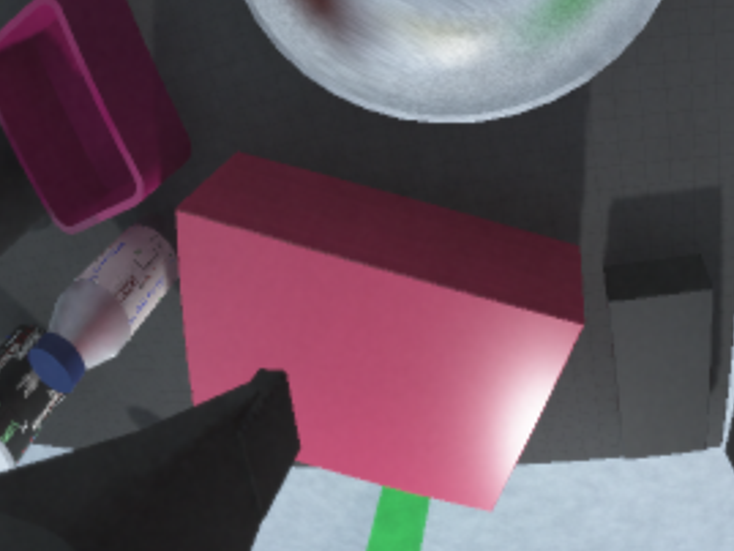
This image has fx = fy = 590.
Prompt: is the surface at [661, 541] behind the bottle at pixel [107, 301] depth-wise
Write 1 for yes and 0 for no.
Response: 1

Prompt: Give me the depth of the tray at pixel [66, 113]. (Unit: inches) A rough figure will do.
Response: Around 13 inches

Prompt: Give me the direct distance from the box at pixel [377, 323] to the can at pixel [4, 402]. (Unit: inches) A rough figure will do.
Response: Around 13 inches

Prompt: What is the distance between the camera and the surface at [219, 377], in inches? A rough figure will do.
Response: Around 13 inches

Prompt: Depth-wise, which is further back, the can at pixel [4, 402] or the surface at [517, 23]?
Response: The can at pixel [4, 402]

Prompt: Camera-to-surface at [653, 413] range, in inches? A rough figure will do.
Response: Around 12 inches

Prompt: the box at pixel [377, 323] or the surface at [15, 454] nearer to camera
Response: The box at pixel [377, 323]

